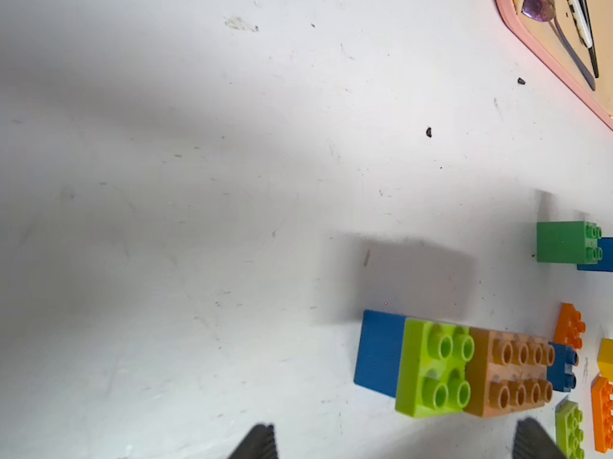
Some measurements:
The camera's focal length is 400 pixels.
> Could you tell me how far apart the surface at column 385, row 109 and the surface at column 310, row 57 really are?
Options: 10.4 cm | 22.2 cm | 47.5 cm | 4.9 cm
4.9 cm
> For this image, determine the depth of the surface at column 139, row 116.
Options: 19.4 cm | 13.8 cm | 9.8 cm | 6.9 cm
13.8 cm
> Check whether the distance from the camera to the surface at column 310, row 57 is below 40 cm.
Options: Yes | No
Yes
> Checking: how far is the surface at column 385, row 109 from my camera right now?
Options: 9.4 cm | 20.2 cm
20.2 cm
